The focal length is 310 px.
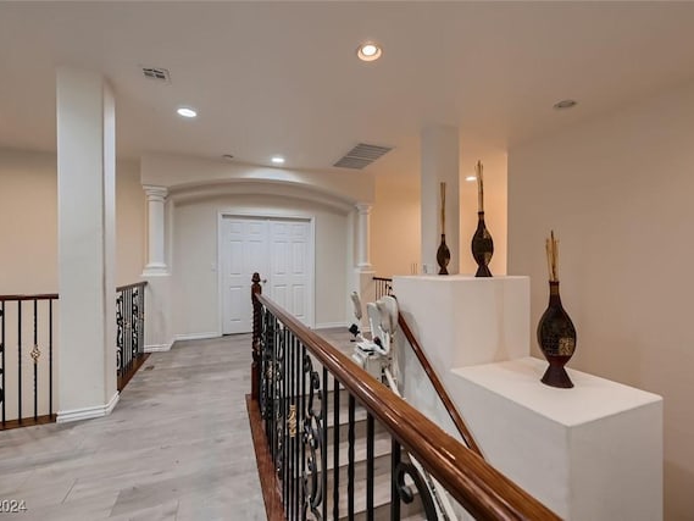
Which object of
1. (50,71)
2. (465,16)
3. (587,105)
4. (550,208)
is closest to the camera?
(465,16)

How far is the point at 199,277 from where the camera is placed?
4.92 meters

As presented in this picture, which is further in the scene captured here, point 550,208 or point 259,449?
point 550,208

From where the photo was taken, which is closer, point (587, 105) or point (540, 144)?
point (587, 105)

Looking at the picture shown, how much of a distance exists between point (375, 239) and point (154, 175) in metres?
3.71

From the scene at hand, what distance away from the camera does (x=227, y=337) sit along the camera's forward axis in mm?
4969

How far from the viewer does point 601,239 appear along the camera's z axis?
10.6 ft

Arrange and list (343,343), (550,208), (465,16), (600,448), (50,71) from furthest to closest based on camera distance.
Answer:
(343,343) > (550,208) > (50,71) > (465,16) > (600,448)

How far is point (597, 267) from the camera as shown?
3283 millimetres

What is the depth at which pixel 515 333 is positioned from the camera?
2239 millimetres

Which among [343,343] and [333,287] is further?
[333,287]

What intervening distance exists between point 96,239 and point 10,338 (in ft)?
9.94

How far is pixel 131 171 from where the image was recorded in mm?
4488

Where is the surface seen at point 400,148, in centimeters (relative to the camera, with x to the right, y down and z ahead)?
(70, -146, 410)

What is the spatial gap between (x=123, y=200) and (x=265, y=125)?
8.53 feet

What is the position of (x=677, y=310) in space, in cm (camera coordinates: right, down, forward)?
(285, 43, 271)

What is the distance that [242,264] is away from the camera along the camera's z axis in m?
5.19

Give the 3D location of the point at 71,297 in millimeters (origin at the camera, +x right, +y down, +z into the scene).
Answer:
(-2029, 270, 2323)

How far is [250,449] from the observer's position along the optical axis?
81.0 inches

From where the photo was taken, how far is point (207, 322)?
4954 millimetres

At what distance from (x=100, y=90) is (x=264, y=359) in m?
2.38

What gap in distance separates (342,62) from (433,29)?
667mm

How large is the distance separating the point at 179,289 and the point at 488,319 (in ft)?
14.4
